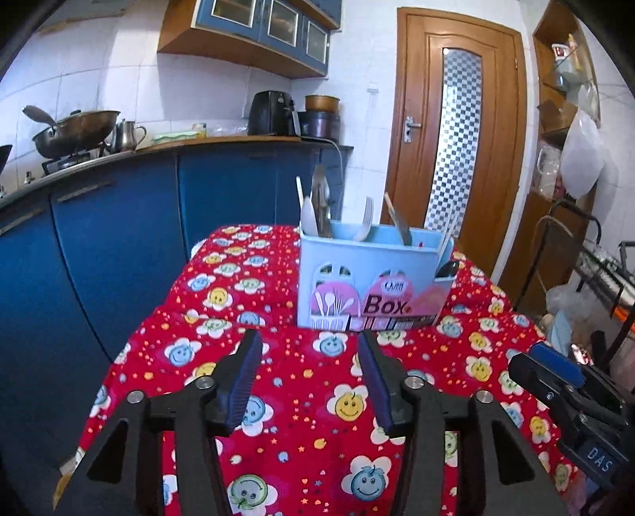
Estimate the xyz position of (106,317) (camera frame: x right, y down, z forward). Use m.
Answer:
(-0.574, 0.127, 0.499)

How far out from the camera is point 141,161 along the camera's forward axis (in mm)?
469

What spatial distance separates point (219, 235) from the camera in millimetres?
493

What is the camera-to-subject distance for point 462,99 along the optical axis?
1.007 metres

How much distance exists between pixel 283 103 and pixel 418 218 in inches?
43.08

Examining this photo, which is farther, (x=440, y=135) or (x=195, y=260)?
(x=440, y=135)

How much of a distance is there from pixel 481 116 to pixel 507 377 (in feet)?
5.087

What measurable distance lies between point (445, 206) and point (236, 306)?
1.503 metres

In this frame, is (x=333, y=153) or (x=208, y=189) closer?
(x=208, y=189)

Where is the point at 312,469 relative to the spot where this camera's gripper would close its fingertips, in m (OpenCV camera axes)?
(0.000, 0.112, 0.008)

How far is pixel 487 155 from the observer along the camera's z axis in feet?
3.554

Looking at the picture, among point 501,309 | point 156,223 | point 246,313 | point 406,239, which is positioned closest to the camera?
point 406,239

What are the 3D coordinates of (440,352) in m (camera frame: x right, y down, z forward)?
(0.149, 0.093, 0.247)

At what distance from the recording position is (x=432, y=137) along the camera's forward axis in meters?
1.223

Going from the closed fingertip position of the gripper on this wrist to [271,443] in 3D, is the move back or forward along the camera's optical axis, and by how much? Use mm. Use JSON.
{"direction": "forward", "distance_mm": 26}

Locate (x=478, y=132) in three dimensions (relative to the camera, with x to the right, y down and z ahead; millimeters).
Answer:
(1008, -846, 1057)

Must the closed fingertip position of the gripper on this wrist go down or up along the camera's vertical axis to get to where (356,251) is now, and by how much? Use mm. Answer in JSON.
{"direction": "up", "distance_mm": 55}

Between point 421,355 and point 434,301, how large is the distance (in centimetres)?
6.9

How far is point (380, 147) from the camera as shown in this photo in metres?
1.421

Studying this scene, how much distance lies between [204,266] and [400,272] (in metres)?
0.295

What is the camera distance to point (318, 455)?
15.0 cm

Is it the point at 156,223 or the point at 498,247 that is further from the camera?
the point at 498,247

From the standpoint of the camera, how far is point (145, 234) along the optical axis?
1.834 feet

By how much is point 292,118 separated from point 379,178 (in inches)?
27.98

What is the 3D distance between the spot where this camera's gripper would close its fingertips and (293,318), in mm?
189

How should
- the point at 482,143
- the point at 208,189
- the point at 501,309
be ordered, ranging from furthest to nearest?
the point at 482,143 → the point at 208,189 → the point at 501,309

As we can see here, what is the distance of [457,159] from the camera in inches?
47.59
